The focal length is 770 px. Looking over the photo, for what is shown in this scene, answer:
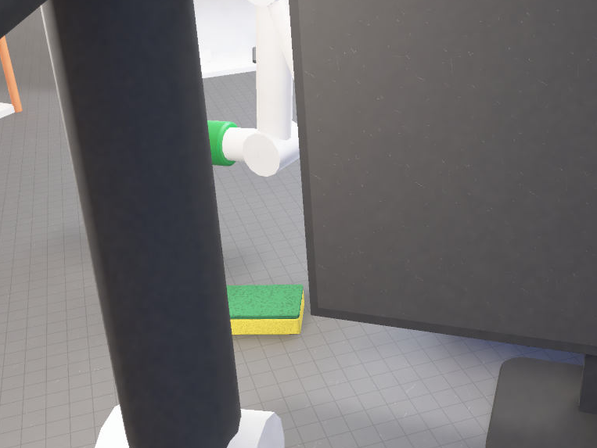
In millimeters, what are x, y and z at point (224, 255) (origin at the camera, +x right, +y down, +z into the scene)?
(-108, 46, 1129)

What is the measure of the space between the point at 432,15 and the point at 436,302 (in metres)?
0.28

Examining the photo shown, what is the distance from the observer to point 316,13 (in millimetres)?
665

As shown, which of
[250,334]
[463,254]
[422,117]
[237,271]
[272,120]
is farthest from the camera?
[237,271]

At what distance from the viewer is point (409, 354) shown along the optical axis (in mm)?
887

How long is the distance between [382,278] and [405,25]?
252 millimetres

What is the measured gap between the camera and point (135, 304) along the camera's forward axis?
418 mm

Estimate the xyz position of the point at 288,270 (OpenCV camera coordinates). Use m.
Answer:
(-0.014, 0.065, 1.078)

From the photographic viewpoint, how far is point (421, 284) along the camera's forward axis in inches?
29.63

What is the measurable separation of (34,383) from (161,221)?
1.876 feet

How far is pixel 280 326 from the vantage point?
36.69 inches

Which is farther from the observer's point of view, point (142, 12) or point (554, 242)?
point (554, 242)

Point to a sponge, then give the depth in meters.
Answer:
[266,309], 0.939 meters

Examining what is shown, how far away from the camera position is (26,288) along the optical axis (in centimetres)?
108.0

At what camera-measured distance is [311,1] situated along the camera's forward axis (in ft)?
2.17

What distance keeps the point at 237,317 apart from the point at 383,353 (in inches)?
7.13

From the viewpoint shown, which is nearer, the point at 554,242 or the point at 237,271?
the point at 554,242

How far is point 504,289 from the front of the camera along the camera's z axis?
724mm
